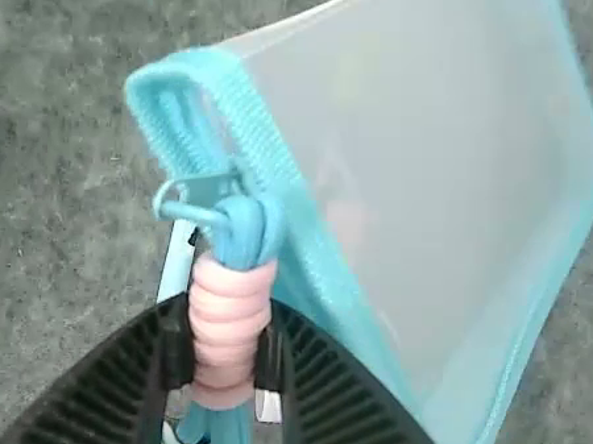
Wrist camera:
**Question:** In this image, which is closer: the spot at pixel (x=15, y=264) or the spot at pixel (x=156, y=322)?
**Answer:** the spot at pixel (x=156, y=322)

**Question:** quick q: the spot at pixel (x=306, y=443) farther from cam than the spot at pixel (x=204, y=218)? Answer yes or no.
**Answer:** no

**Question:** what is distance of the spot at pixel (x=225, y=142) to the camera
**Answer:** roughly 123 millimetres

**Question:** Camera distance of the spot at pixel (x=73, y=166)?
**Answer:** roughly 237 millimetres

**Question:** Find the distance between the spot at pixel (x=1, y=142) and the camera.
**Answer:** roughly 230 millimetres

